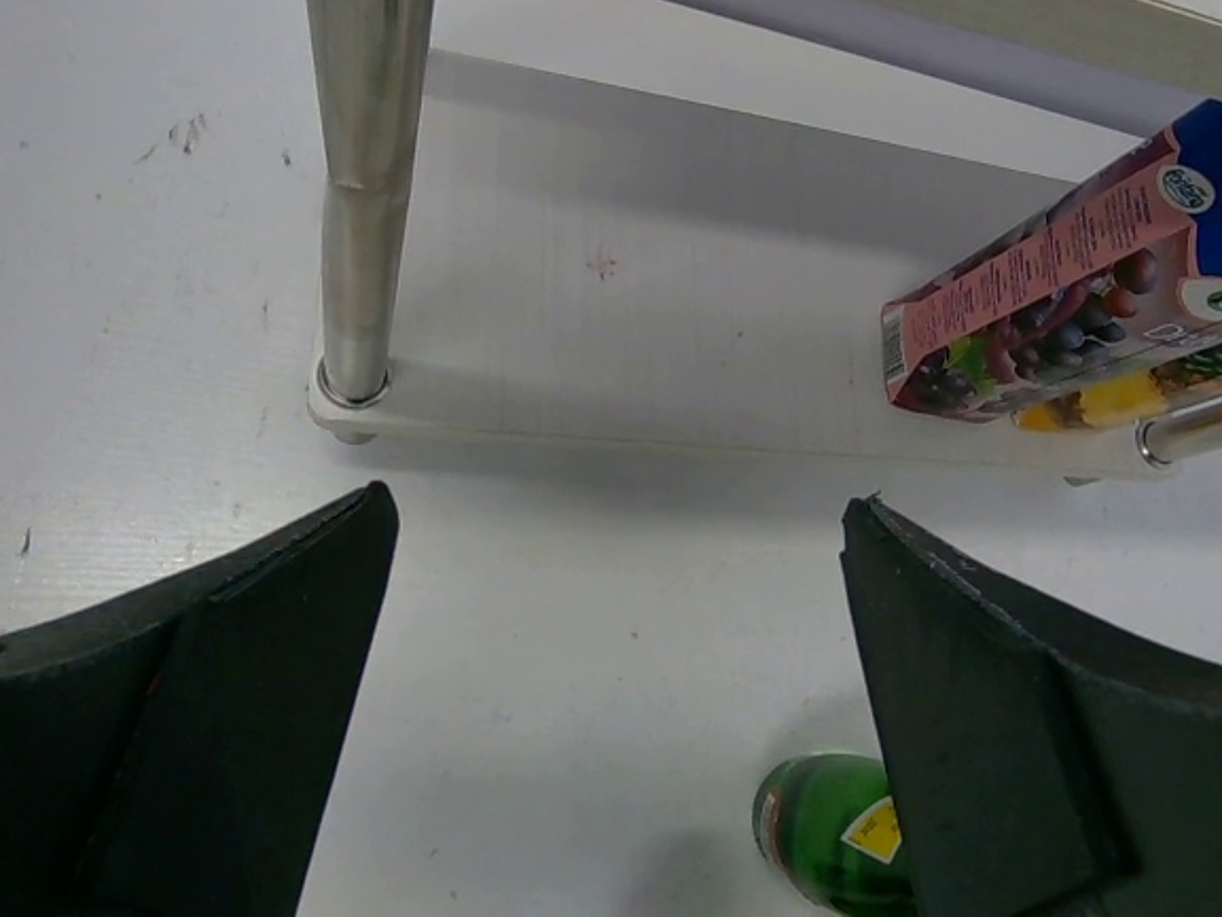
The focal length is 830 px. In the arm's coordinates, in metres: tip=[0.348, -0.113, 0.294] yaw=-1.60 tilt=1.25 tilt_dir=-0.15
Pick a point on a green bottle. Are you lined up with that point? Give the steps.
Green bottle: at (824, 816)
Where the gripper would land, going straight down: (437, 638)
Offset right in the picture ≈ 0.162 m
Offset up in the picture ≈ -0.073 m
Picture right, in the arm's axes = (cos(yaw), sin(yaw)) = (cos(-1.60), sin(-1.60)) = (-0.029, -1.000)
Picture up, in the arm's axes = (-sin(yaw), cos(yaw)) = (1.000, -0.029)
Move = offset right * picture right + offset up * picture up = 0.162 * (-0.029, -1.000) + (-0.073) * (1.000, -0.029) = (-0.078, -0.160) m
Goal = tip + move = (0.348, -0.113) + (-0.078, -0.160) = (0.270, -0.273) m
Distance to move = sqrt((-0.078)^2 + (-0.160)^2) = 0.178 m
Lined up (within 0.02 m)? 0.178 >= 0.02, so no
